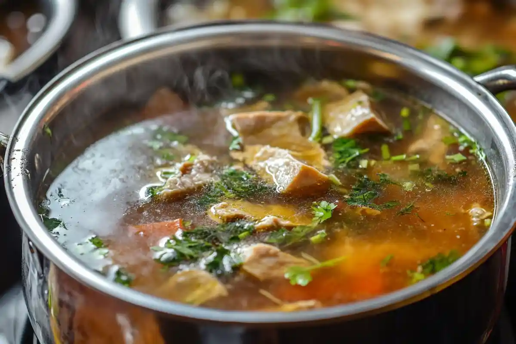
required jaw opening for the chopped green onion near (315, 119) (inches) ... 0.2
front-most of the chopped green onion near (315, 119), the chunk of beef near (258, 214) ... chunk of beef
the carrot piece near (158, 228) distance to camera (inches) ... 16.3
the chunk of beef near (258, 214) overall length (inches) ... 1.9
